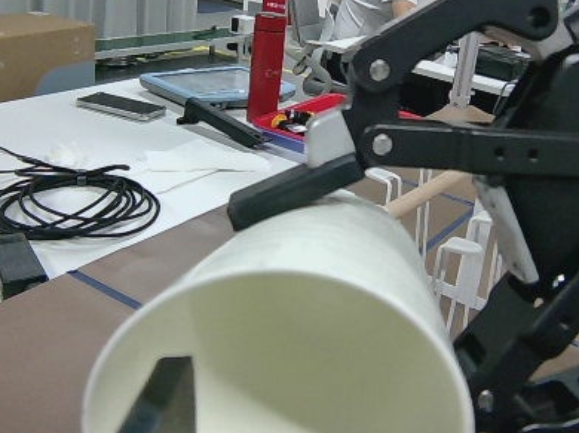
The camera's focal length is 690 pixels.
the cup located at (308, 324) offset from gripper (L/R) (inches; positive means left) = +0.8
